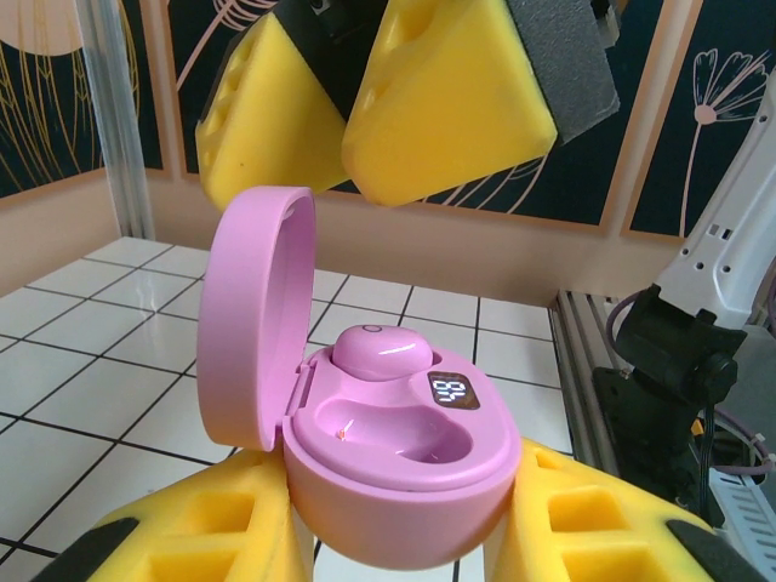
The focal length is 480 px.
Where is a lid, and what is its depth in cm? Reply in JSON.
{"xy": [255, 315], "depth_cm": 6.1}
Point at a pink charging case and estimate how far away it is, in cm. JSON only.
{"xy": [400, 461], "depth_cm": 6.6}
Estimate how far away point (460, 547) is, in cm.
6.9
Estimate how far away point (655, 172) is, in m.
0.65
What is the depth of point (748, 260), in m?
0.36
